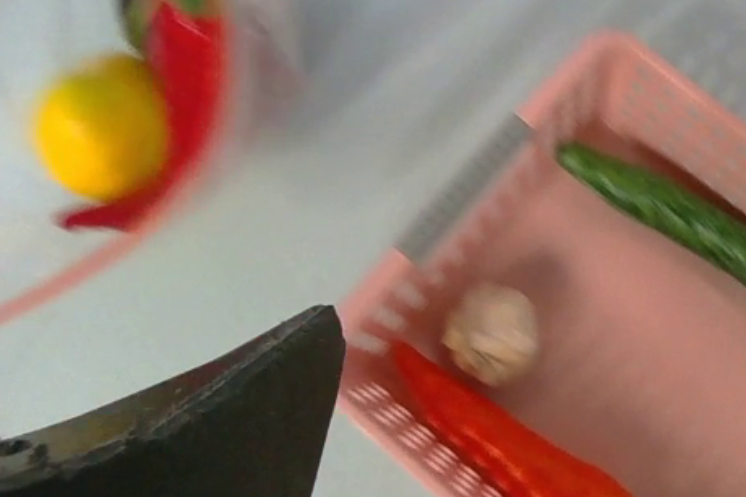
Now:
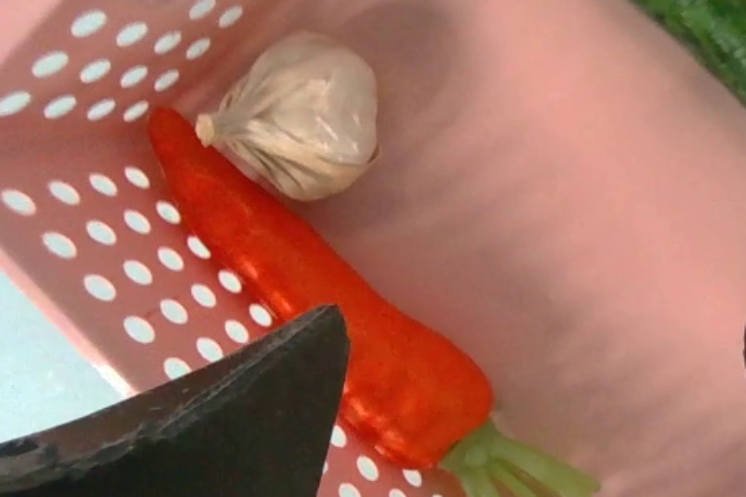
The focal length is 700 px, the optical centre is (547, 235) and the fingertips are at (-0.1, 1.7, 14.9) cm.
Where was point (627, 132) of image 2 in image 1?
[678, 314]
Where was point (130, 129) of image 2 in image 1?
[386, 357]
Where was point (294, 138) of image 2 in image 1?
[500, 341]
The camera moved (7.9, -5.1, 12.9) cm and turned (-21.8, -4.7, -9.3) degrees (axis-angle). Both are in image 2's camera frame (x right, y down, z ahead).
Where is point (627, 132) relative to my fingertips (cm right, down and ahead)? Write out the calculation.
Same point in image 1: (678, 314)
Lens distortion: small
Without the rotation = (678, 314) rotated by (21.8, 4.7, 9.3) degrees = (750, 69)
Parallax in x = 750 - 627 = 123 px
Pixels from centre = 750 - 547 = 203 px
Depth = (focal length * move right - pixels from centre * move ahead) / parallax = (700 * 7.9 - 203 * 12.9) / 123 = (5530 - 2618.7) / 123 = 2911.3 / 123 = 23.7 cm
Right of the camera = (x - centre x) * depth / focal length = (627 - 547) * 23.7 / 700 = 2.7 cm
Down from the camera = (y - centre y) * depth / focal length = (132 - 235) * 23.7 / 700 = -3.5 cm
From the fingertips = (right, down, depth) - fingertips = (2.7, -3.5, 23.7) - (-0.1, 1.7, 14.9) = (2.8, -5.2, 8.8) cm
Would closing now pinch that exact spot? no
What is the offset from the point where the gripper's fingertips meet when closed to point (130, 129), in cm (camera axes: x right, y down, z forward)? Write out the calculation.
Same point in image 1: (386, 357)
Lens distortion: small
Without the rotation = (386, 357) rotated by (21.8, 4.7, 9.3) degrees = (449, 65)
Parallax in x = 449 - 130 = 319 px
Pixels from centre = 449 - 547 = -98 px
Depth = (focal length * move right - pixels from centre * move ahead) / parallax = (700 * 7.9 - (-98) * 12.9) / 319 = (5530 - (-1264.2)) / 319 = 6794.2 / 319 = 21.3 cm
Right of the camera = (x - centre x) * depth / focal length = (130 - 547) * 21.3 / 700 = -12.7 cm
Down from the camera = (y - centre y) * depth / focal length = (129 - 235) * 21.3 / 700 = -3.2 cm
From the fingertips = (right, down, depth) - fingertips = (-12.7, -3.2, 21.3) - (-0.1, 1.7, 14.9) = (-12.6, -4.9, 6.4) cm
Would closing now pinch that exact spot? no
